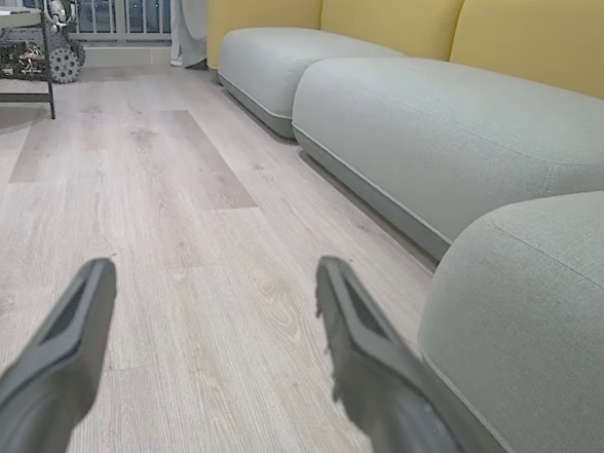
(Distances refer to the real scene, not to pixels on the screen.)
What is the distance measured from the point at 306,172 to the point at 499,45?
2.440 feet

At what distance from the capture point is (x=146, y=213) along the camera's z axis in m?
1.323

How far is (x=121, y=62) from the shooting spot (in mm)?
3401

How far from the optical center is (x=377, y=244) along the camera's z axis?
1.282 metres

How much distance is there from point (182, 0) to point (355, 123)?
7.856 feet

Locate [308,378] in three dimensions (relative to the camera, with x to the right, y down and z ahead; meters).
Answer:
(0.008, 0.248, 0.841)

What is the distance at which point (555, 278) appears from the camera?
0.563 m

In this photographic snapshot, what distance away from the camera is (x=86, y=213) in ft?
4.228

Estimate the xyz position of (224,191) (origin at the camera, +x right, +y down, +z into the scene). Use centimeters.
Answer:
(-23.6, -10.7, 150.2)

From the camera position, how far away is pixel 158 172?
1598 millimetres

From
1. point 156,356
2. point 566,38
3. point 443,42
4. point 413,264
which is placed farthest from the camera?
point 443,42

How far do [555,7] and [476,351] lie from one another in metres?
1.260

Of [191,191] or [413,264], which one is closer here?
[413,264]

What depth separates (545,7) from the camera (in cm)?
153.5

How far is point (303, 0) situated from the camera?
9.054 ft

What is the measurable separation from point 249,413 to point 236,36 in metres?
2.168

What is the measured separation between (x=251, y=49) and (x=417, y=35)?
711mm

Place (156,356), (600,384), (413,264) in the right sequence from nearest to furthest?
(600,384), (156,356), (413,264)

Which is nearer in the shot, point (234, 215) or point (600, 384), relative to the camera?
point (600, 384)

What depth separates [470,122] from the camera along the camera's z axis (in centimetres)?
108.5

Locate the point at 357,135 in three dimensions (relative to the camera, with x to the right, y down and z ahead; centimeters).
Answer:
(15.0, -25.6, 142.5)

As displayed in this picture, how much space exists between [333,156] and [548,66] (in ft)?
2.193

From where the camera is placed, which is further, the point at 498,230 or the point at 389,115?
the point at 389,115
